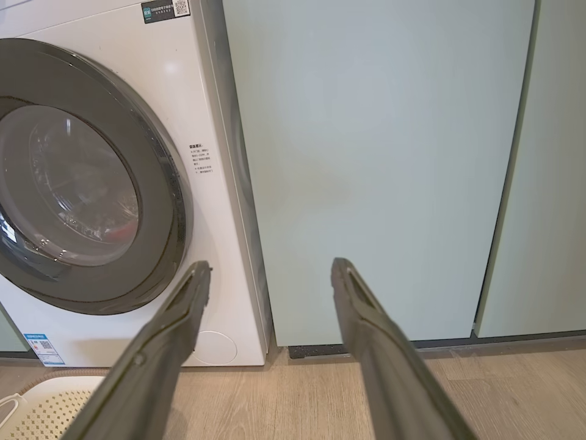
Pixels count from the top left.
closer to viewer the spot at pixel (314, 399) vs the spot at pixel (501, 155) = spot at pixel (501, 155)
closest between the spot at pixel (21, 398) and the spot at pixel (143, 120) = spot at pixel (143, 120)
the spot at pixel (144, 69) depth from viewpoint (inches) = 17
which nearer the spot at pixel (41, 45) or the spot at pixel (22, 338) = spot at pixel (41, 45)
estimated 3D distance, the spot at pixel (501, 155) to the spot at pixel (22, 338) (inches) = 45
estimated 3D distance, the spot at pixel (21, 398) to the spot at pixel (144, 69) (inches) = 26
